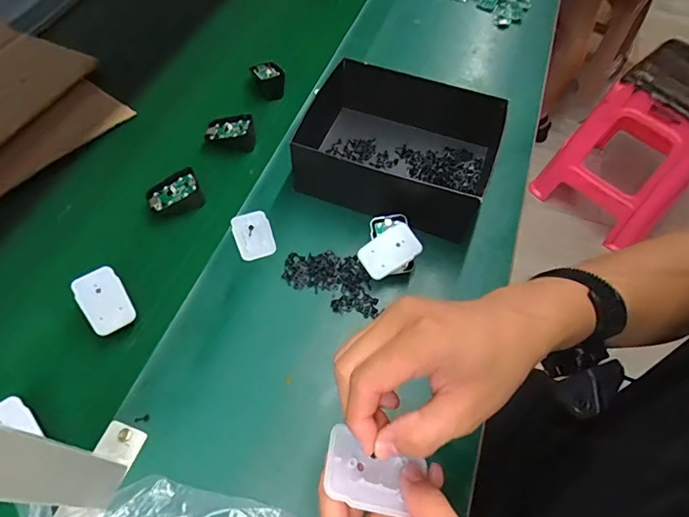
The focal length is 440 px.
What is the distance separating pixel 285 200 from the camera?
0.575 meters

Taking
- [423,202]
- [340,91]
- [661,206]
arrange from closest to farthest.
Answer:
[423,202]
[340,91]
[661,206]

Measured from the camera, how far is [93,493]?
0.359m

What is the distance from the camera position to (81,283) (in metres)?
0.469

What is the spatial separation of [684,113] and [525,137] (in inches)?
32.02

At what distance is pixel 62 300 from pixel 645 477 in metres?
0.589

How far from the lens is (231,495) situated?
1.293ft

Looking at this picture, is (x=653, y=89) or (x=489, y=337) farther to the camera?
(x=653, y=89)

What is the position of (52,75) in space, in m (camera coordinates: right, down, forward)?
(-0.449, -0.280, 0.678)

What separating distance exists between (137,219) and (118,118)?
7.25 inches

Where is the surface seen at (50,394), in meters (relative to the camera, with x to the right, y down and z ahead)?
(-0.295, 0.136, 0.443)

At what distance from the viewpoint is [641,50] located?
2.240 meters

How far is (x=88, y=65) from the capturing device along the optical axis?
0.695m

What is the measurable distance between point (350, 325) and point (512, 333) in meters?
0.236

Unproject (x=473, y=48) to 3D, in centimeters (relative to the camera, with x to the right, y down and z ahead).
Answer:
(23.0, -37.5, 78.7)

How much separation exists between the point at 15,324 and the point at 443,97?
577 millimetres

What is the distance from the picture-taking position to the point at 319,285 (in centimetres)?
51.0

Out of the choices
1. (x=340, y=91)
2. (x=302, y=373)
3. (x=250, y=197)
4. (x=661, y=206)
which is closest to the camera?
(x=302, y=373)

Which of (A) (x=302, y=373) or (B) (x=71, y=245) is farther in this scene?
(B) (x=71, y=245)

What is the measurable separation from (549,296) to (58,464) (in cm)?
35.8

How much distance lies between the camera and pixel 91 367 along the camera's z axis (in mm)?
464

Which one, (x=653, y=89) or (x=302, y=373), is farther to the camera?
(x=653, y=89)

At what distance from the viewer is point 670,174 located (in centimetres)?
134.5
